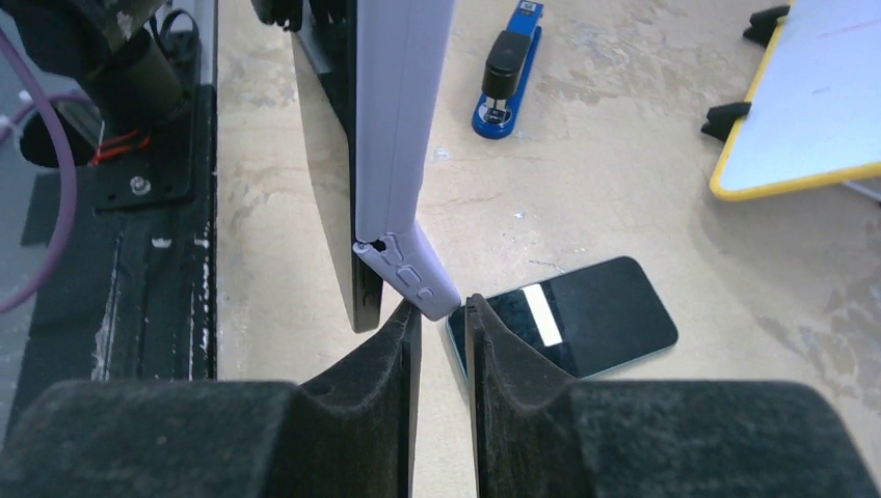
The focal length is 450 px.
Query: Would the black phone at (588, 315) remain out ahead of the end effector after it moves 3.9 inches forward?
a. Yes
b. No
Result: b
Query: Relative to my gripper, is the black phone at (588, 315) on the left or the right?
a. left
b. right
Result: b
